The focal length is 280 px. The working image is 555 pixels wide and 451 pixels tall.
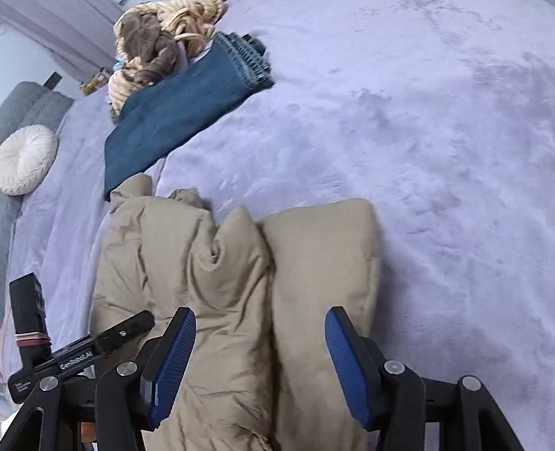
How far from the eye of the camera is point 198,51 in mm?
619

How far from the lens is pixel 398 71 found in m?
0.315

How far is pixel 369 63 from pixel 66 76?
2.124m

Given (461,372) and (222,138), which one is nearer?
(461,372)

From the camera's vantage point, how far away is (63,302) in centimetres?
45.4

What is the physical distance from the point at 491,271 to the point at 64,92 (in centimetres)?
221.7

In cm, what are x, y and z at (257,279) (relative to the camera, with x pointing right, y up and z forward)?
(-1.3, -3.8, 19.3)

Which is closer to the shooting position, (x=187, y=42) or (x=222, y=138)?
(x=222, y=138)

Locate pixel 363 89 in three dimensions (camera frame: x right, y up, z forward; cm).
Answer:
(11.3, 17.6, 32.3)

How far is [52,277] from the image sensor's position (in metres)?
0.514

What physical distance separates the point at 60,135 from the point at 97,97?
25.8 cm

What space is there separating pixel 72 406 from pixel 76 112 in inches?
57.75

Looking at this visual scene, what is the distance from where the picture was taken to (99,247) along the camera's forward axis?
0.443 m

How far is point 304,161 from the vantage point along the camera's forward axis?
321 millimetres

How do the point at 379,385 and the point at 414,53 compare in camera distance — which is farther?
the point at 414,53

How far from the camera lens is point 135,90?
544 millimetres

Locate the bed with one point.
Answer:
(472, 159)

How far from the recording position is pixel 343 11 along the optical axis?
449 mm
